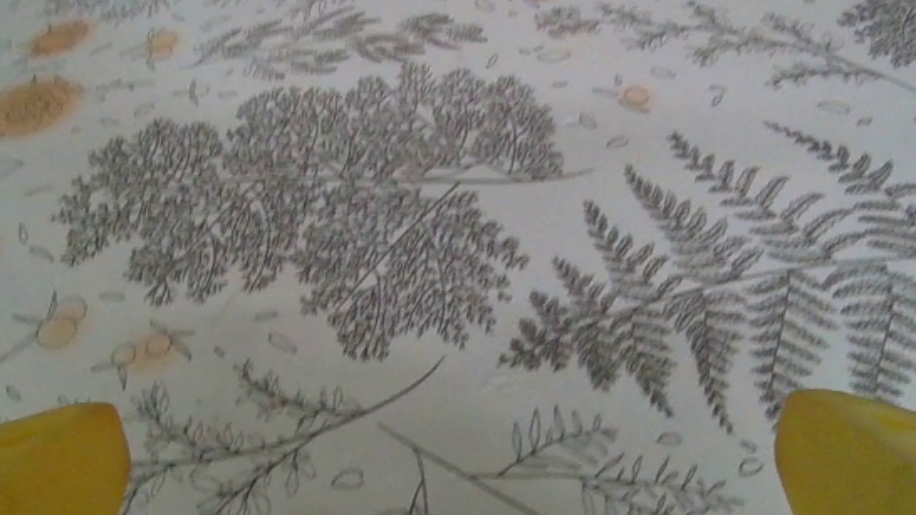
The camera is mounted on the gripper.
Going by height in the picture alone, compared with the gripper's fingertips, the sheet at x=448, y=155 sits higher.
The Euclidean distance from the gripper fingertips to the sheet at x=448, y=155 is 11.8 cm.
